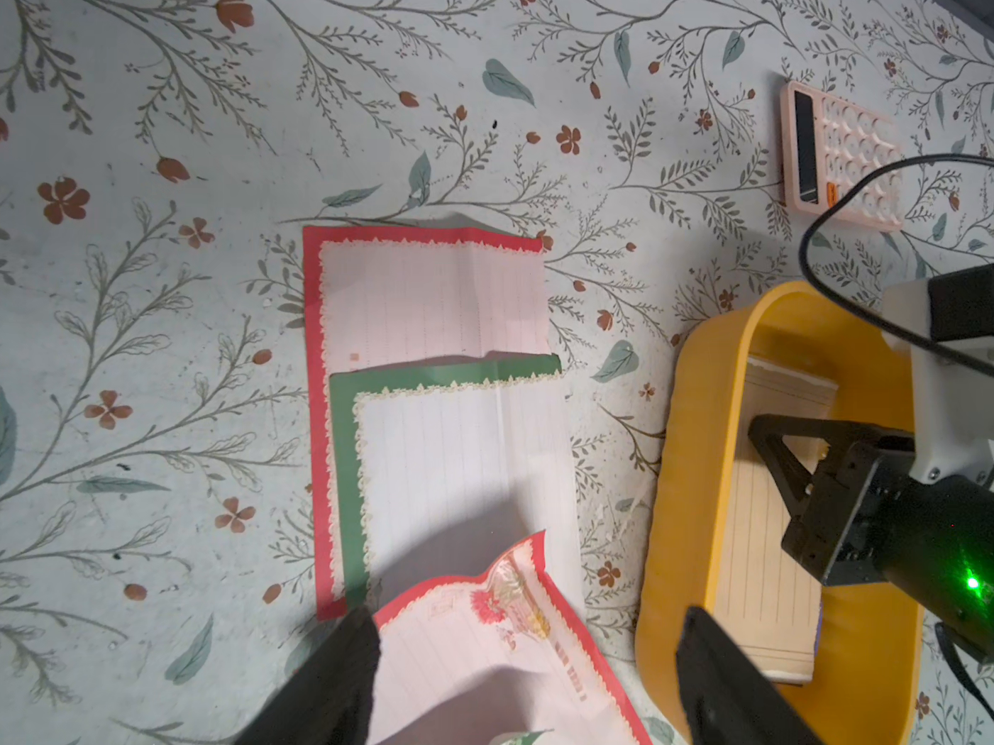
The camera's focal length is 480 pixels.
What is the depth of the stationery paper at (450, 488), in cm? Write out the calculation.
Physical size ≈ 12.1 cm
Endpoints: (336, 498), (574, 479)
Apparent size = √((574 - 336)² + (498 - 479)²) = 239 px
Distance from the camera = focal length × physical size / apparent size = 480 × 12.1 / 239 = 24.3 cm
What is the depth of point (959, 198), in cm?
42.8
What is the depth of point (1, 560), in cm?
17.5
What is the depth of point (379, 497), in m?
0.222
